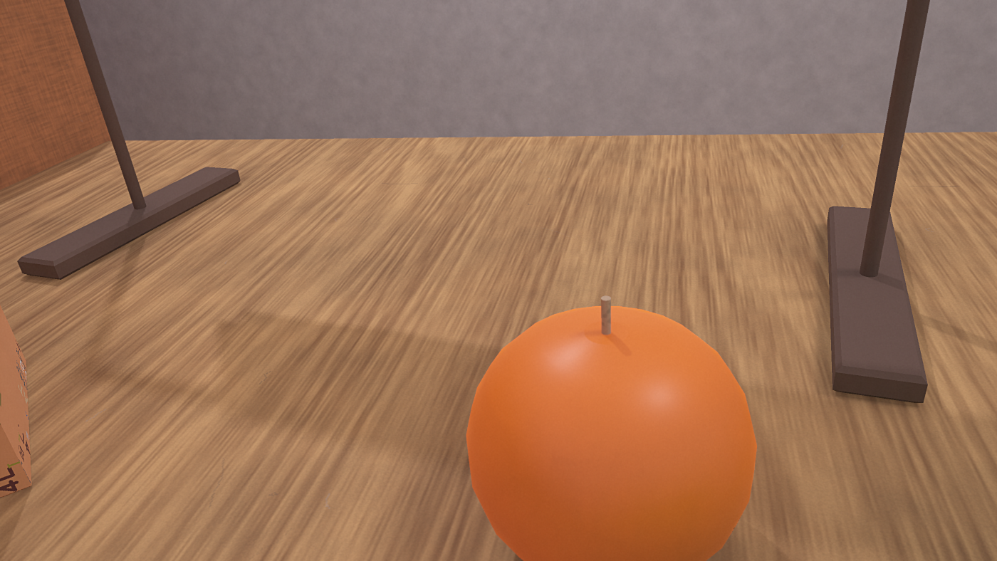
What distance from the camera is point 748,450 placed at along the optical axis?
18.1 centimetres

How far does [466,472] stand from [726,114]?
2.458 meters

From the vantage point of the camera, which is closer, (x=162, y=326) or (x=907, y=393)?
(x=907, y=393)

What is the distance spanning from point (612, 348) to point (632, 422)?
2.1 cm

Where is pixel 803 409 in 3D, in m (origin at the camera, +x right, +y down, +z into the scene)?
(0.112, 0.047, 0.266)

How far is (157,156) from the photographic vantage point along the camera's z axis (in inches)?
24.56

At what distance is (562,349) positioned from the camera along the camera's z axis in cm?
18.4

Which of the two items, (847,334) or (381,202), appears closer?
(847,334)

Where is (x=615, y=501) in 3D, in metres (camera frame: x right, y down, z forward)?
(0.027, 0.050, 0.165)

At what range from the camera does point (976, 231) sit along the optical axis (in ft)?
1.249

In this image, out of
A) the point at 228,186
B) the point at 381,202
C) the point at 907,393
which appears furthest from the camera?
the point at 228,186

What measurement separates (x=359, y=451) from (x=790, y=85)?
2.436 m

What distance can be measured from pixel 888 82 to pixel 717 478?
8.148 feet

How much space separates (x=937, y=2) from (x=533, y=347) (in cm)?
245.7

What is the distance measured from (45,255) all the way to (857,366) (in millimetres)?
424

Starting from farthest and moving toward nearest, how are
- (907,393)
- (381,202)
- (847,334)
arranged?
(381,202) > (847,334) > (907,393)

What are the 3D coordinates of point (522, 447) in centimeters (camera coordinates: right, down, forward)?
(0.6, 4.0, 17.4)

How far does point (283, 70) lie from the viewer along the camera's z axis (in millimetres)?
3085

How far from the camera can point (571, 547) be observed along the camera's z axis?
0.172m

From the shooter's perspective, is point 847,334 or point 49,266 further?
point 49,266

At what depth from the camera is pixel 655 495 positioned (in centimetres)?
16.5

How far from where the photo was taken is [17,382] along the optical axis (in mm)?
300

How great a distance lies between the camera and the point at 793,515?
0.222 meters
